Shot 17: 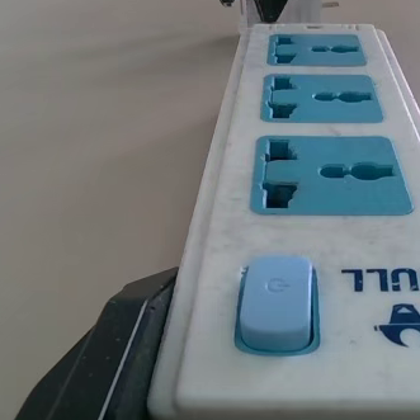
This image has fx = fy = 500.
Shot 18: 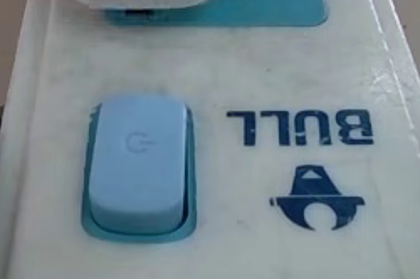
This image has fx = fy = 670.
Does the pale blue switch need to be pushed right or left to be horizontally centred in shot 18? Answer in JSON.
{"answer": "right"}

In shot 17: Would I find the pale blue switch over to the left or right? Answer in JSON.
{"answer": "right"}

